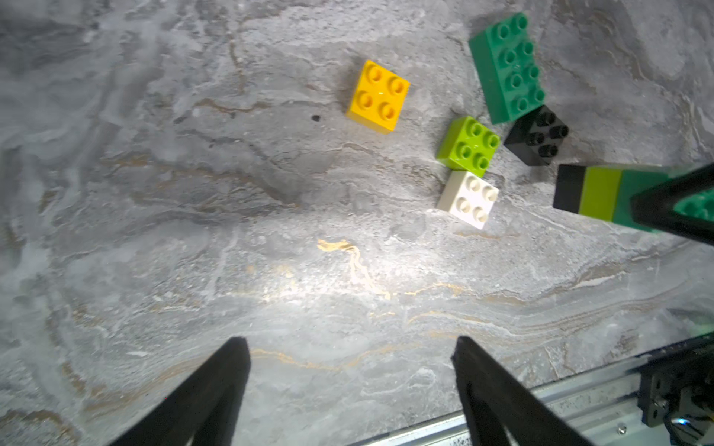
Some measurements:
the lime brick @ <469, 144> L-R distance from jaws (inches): 3.3 right
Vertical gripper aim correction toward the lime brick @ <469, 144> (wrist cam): up
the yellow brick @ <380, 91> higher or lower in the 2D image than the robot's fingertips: higher
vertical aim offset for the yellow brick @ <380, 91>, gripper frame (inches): 3.2 up
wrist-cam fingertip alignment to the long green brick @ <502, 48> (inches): 4.1 right, then 4.1 up
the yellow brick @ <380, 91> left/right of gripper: right
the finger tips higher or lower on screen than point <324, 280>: lower
